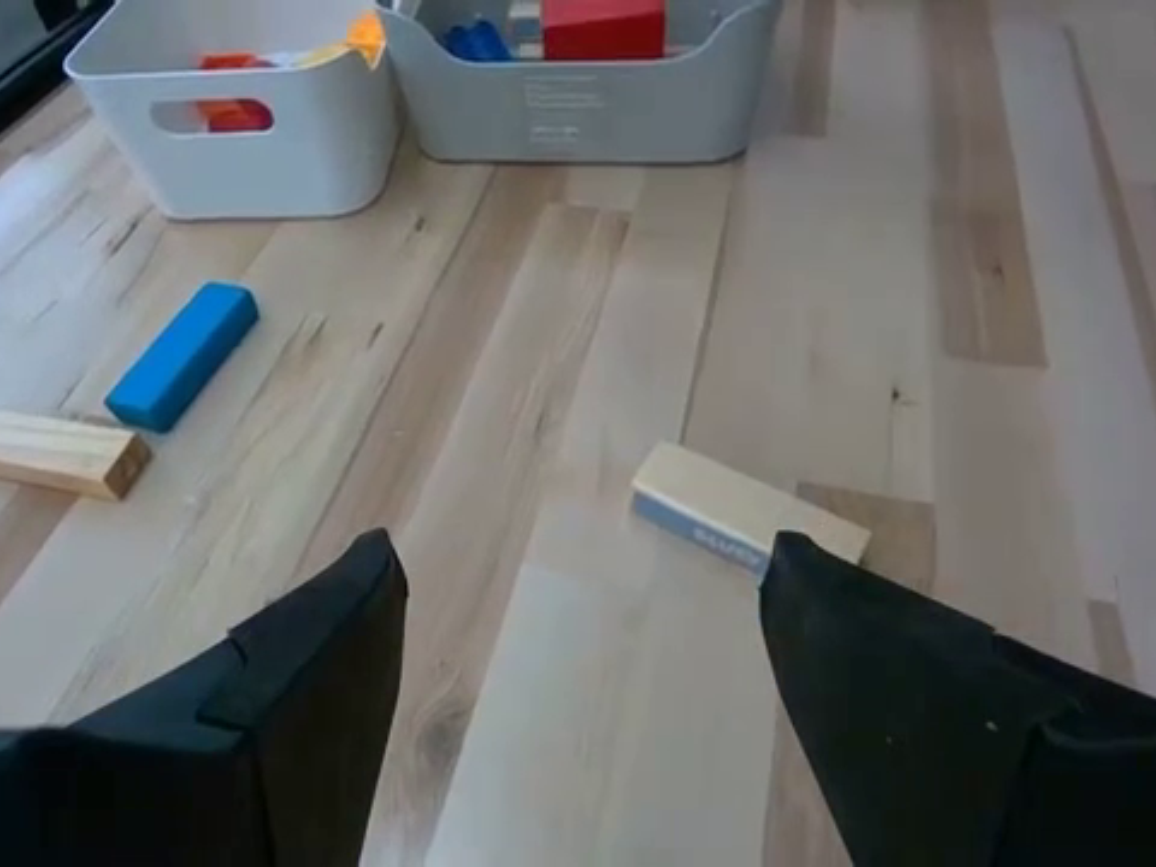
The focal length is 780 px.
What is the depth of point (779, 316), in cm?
33.1
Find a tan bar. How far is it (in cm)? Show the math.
Position in the image: (742, 511)
Opposite edges: (730, 557), (763, 483)
Span in pixels = √((763 − 730)² + (557 − 483)²) = 81 px
Real span ≈ 2.7 cm
Depth = focal length × real span ÷ span in pixels = 780 × 2.7 ÷ 81 = 26.0 cm
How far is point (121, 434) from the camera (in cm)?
29.9
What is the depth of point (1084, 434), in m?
0.281
